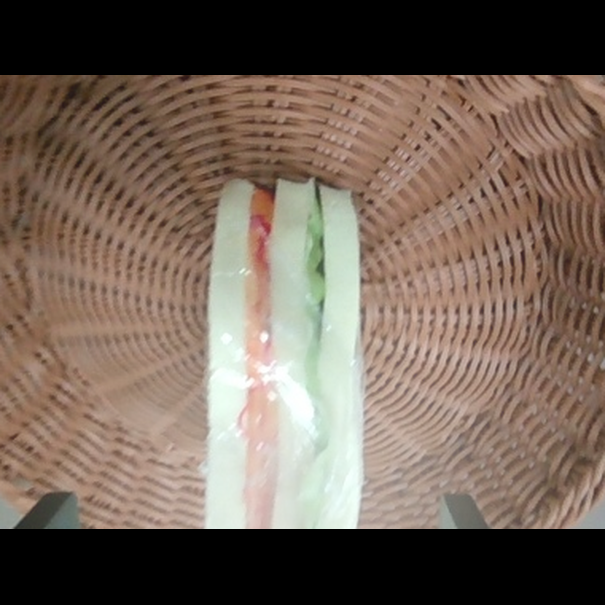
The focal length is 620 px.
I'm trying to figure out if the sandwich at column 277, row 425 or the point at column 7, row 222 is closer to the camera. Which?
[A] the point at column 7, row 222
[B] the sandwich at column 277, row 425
[B]

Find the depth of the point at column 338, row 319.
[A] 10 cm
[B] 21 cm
[B]

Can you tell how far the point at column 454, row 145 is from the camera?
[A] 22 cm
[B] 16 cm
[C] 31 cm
[A]

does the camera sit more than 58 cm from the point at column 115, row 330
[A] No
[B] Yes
[A]

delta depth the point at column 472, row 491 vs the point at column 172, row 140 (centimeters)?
5 cm.

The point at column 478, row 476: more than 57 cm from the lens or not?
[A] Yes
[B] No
[B]

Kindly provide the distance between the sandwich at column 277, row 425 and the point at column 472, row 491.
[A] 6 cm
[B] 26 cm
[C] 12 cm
[C]

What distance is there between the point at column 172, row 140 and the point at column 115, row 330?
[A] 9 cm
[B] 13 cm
[A]

